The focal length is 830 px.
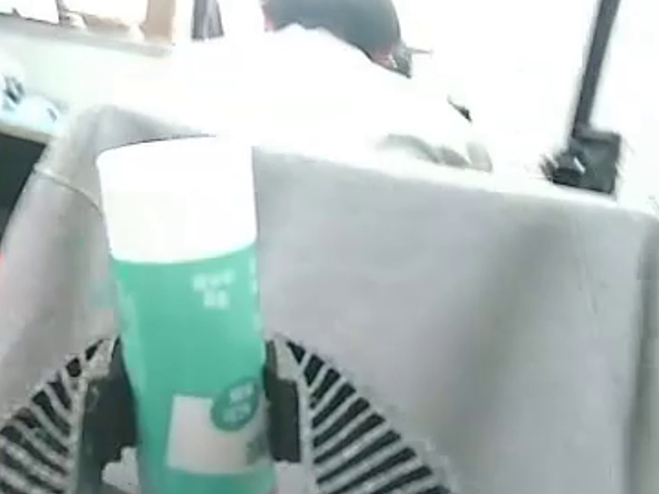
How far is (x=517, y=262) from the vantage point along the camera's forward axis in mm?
577

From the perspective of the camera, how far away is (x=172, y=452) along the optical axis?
126mm

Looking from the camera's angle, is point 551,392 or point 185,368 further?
point 551,392

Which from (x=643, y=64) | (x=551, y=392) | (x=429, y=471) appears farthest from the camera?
(x=643, y=64)

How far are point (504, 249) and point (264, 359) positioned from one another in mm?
464

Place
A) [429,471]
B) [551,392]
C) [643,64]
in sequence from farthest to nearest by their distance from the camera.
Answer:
[643,64]
[551,392]
[429,471]

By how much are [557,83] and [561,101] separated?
0.149 feet

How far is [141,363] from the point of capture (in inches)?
4.82

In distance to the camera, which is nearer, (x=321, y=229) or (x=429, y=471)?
(x=429, y=471)

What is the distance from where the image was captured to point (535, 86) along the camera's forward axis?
2.075m

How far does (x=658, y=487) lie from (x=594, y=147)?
1.919 ft

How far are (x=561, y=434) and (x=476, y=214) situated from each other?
158mm

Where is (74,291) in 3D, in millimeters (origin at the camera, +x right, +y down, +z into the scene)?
(-208, 37, 663)

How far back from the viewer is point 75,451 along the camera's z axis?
100 millimetres

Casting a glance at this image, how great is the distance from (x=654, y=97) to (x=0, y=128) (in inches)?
59.17

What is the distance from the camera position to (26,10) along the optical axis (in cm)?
251.2

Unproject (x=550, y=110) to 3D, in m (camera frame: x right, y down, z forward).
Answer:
(0.531, -0.332, 2.061)

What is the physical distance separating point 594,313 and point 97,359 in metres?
0.495

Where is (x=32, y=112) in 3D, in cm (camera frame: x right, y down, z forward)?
(-75.2, -34.0, 203.1)

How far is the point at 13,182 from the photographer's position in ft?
6.474

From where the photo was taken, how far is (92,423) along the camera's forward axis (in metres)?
0.109

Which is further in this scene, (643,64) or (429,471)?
(643,64)

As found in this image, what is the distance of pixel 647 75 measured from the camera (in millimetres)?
1931
